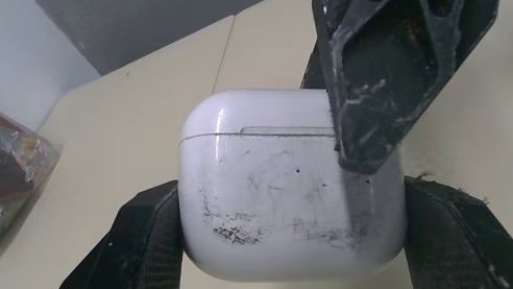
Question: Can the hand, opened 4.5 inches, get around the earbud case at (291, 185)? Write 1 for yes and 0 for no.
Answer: 1

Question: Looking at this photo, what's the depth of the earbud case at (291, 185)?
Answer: 0.083 meters

